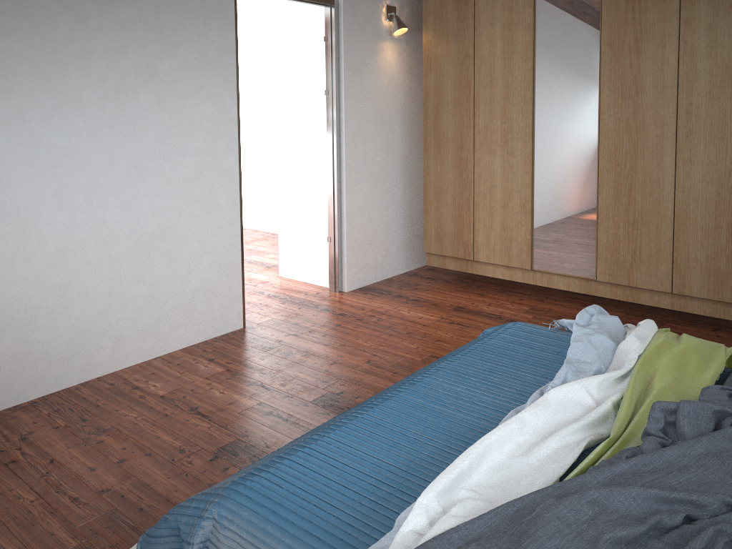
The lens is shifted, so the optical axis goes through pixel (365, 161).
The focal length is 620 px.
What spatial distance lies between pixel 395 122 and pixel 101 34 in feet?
7.89

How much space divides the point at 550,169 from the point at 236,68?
6.88 feet

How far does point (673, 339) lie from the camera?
248 cm

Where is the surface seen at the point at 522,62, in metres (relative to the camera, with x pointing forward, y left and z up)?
(4.14, -1.04, 0.66)

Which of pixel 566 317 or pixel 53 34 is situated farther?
pixel 566 317

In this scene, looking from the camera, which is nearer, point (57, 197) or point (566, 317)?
point (57, 197)

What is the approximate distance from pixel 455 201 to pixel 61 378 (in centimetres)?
273

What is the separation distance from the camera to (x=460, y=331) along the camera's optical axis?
12.1ft

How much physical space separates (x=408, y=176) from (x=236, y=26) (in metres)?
1.97

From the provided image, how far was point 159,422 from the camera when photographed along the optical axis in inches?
104

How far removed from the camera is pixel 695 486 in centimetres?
143

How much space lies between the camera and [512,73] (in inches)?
165

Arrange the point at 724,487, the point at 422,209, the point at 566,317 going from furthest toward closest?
the point at 422,209 → the point at 566,317 → the point at 724,487

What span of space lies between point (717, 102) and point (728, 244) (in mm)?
785

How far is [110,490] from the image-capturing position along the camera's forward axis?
2.16 meters

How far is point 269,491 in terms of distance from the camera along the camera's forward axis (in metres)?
1.65

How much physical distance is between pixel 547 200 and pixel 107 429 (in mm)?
2862

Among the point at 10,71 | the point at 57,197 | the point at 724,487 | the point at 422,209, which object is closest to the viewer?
the point at 724,487

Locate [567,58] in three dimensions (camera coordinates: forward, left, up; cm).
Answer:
(396, -128, 65)

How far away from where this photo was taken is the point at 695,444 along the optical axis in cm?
155

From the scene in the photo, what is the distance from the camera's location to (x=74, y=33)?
2.94 meters

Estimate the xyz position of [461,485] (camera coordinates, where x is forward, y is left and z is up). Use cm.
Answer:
(156, -24, -81)
